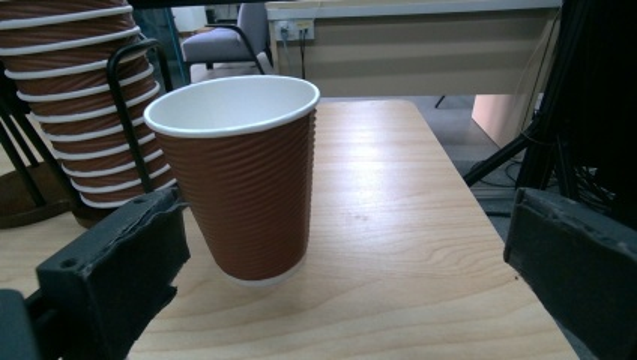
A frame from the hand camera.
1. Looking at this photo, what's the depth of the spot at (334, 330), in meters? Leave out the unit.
0.173
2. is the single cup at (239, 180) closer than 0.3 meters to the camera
yes
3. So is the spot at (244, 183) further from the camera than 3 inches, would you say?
yes
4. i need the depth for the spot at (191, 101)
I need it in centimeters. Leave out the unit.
19.2
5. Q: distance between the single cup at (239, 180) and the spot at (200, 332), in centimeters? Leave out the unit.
9.1
